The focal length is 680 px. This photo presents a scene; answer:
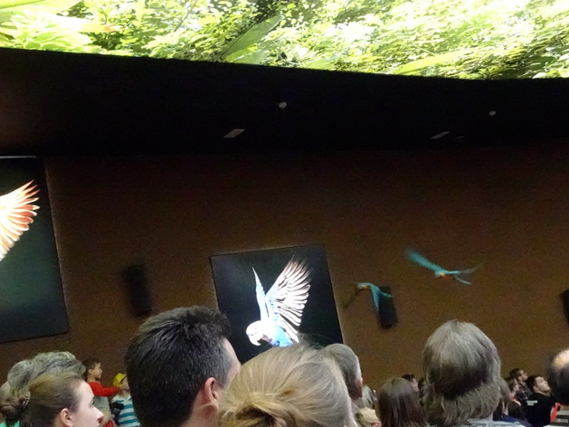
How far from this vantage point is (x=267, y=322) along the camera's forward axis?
6.88m

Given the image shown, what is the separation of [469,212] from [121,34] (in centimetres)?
546

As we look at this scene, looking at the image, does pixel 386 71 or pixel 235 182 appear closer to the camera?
pixel 386 71

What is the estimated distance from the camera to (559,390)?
188 centimetres

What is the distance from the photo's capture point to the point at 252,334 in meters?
6.75

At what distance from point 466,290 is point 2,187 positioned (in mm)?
5265

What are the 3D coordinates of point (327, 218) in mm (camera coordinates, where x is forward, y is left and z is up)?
(7693, -491, -59)

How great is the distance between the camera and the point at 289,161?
7.70 m

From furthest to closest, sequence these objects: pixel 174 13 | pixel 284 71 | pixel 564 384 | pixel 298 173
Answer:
pixel 298 173, pixel 284 71, pixel 174 13, pixel 564 384

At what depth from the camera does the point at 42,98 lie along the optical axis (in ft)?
16.5

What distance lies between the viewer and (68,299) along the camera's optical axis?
6131 millimetres

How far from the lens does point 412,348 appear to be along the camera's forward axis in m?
7.59

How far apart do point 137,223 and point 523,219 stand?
4.95m

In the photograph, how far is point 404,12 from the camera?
198 inches

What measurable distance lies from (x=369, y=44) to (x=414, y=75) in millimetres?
942

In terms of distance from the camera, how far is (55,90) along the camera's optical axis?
16.2 ft

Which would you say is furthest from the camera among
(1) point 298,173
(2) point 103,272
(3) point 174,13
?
(1) point 298,173

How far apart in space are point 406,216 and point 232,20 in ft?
14.0

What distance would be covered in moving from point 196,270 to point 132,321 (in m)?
0.85

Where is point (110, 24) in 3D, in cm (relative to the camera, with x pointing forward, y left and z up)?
(423, 106, 115)

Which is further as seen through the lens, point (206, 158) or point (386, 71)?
point (206, 158)

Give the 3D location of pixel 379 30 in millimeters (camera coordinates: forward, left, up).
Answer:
(5138, -709, 1363)

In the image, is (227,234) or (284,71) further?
(227,234)
